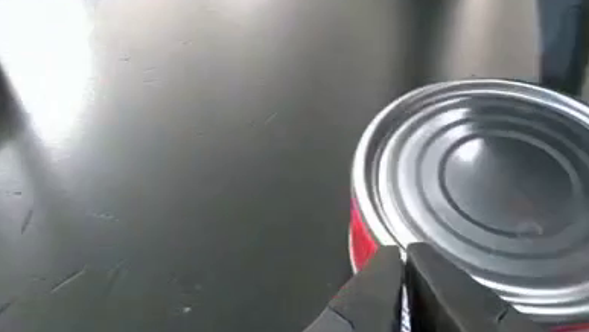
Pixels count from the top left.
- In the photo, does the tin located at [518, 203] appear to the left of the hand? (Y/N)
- N
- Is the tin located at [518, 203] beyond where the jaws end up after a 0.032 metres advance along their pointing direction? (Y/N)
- N
